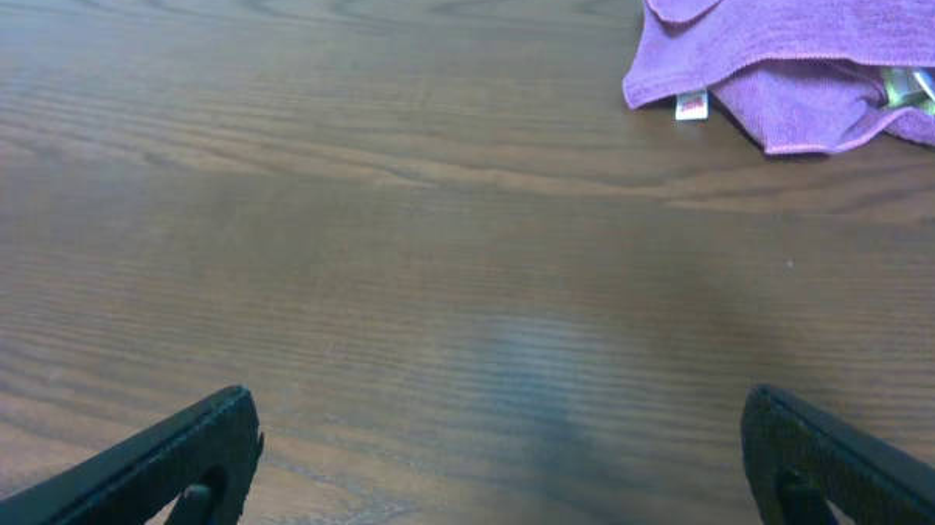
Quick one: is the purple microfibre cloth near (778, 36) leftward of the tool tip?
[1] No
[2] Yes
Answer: [1] No
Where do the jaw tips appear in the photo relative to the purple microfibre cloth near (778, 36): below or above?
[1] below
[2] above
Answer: [1] below
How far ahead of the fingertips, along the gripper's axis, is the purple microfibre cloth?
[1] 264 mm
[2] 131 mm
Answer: [1] 264 mm
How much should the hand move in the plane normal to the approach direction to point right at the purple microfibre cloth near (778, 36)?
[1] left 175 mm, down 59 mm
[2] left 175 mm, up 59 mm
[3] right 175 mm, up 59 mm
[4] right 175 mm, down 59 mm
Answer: [3] right 175 mm, up 59 mm
